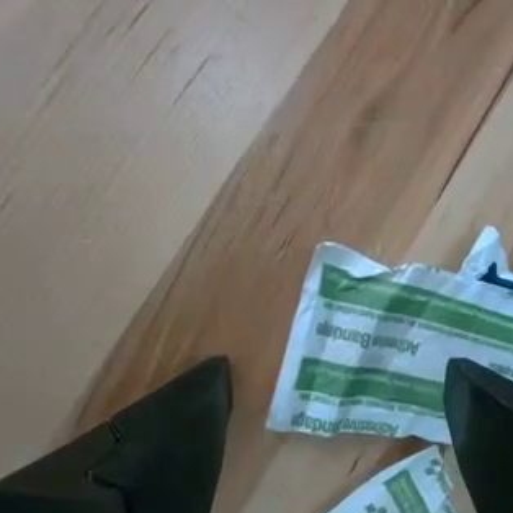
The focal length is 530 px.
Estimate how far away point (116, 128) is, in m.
0.082
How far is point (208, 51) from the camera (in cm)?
8.6
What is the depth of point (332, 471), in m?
0.113
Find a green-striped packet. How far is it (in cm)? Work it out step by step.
Location: (388, 319)
Opposite edges: (410, 434), (446, 271)
Apparent span = sqrt((446 - 410)^2 + (434 - 271)^2) = 167 px
Actual span: about 3.5 cm
Distance from the camera = focal length * actual span / apparent span = 530 * 3.5 / 167 = 11.1 cm
